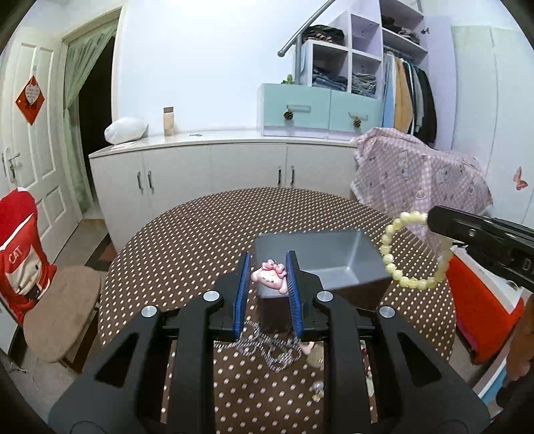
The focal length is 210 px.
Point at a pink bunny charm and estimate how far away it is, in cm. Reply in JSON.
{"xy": [271, 274], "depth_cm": 11.6}
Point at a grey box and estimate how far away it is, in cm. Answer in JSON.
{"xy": [345, 259], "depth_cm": 26.8}
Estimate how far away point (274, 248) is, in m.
0.247
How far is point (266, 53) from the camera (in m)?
1.103
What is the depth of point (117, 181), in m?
0.913
